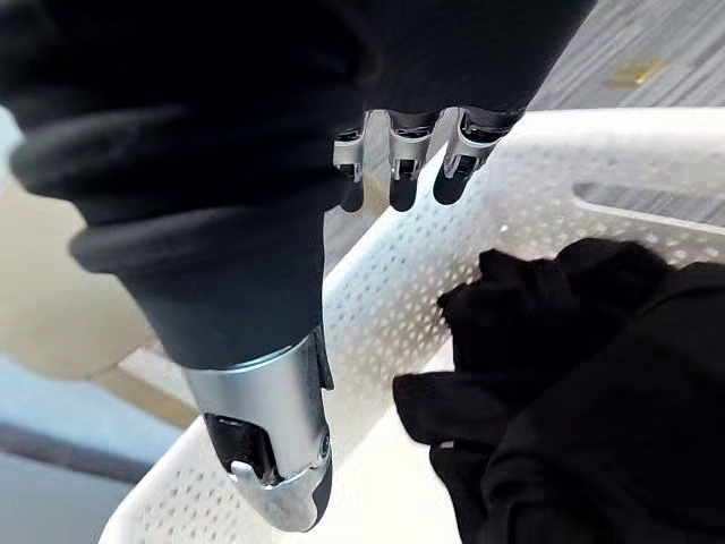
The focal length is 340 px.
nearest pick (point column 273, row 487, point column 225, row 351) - Point column 225, row 351.
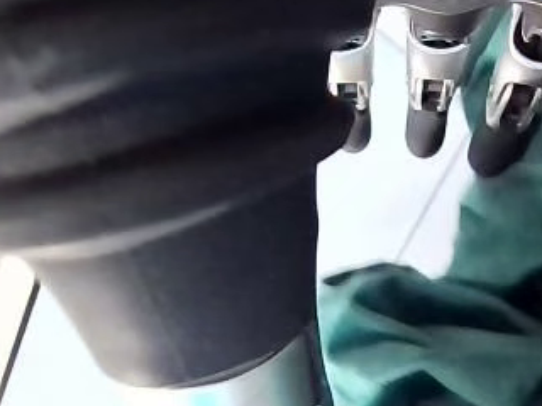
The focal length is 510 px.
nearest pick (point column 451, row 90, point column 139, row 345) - Point column 139, row 345.
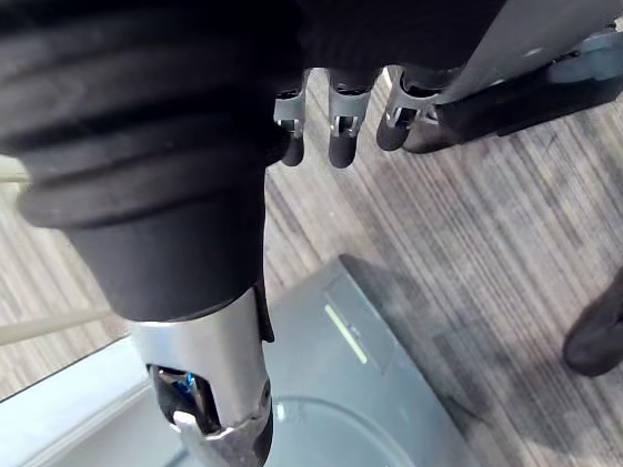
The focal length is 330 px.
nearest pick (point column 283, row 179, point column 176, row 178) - Point column 176, row 178.
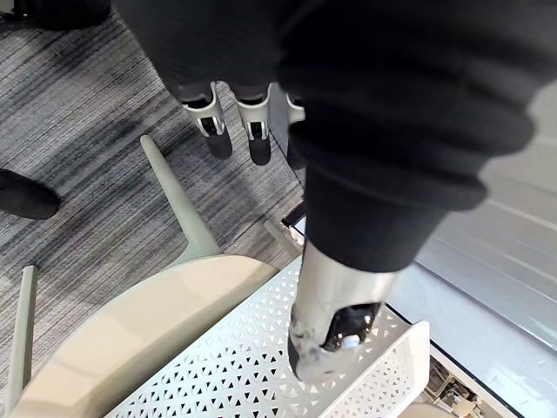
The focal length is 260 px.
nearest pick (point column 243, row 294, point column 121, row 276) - Point column 243, row 294.
